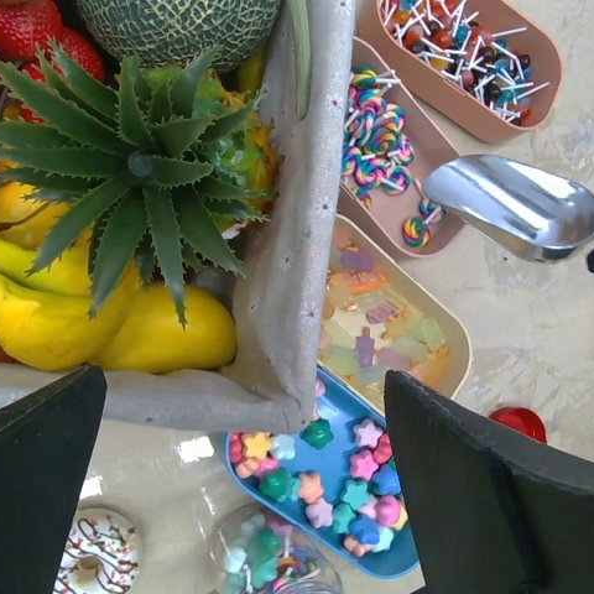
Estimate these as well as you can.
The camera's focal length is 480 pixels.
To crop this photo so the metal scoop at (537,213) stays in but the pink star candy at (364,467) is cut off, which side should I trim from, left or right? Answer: Left.
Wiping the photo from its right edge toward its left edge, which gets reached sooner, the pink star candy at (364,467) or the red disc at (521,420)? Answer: The red disc.
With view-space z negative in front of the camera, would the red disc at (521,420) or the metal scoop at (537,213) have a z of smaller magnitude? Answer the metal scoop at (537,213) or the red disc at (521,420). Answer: The metal scoop.
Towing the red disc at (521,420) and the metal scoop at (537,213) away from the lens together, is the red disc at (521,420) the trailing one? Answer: No.
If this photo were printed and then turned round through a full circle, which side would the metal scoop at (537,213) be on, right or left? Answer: Right.
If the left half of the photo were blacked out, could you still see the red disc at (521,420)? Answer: Yes.
